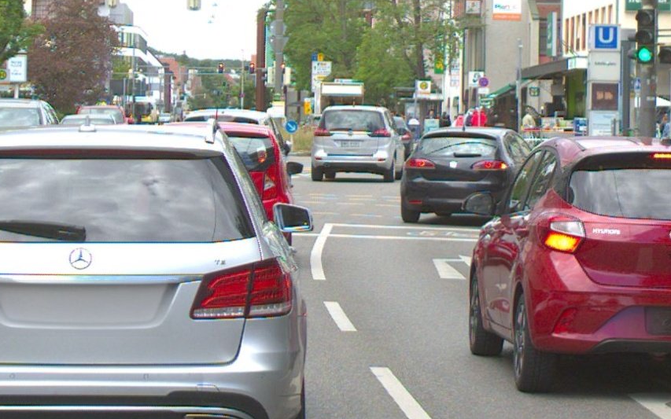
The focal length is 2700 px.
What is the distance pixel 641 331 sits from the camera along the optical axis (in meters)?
14.7

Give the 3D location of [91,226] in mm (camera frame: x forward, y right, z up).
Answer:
(10250, -929, -63)

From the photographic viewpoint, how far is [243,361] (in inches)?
406

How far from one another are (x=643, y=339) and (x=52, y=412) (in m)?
5.26

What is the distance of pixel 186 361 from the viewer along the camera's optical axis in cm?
1026

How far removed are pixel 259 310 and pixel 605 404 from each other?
494 cm

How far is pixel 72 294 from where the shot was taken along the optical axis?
33.5 ft

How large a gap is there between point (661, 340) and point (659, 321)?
0.11m

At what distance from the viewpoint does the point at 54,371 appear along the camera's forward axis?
1021 centimetres

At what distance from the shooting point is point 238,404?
10177 millimetres

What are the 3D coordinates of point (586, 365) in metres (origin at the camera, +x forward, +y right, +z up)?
(14.70, 1.36, -0.84)

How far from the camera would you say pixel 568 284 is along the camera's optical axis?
14.8 meters

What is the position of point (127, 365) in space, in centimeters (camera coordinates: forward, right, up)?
(1024, -79, -59)

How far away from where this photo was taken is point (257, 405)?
1022 cm

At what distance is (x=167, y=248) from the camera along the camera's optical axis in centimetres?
1025
